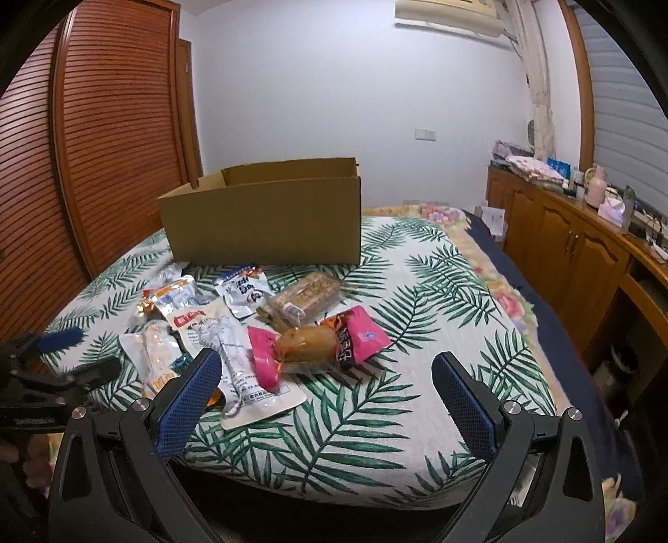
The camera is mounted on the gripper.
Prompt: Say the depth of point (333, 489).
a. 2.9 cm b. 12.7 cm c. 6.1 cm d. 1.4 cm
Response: b

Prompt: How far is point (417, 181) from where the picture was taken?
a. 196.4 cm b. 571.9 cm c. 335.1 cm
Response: a

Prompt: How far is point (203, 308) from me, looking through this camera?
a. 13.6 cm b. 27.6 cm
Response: b

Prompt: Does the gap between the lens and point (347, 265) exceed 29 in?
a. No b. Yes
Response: a

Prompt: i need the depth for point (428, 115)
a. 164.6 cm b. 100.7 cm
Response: a

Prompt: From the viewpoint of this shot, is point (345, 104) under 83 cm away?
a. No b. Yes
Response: a

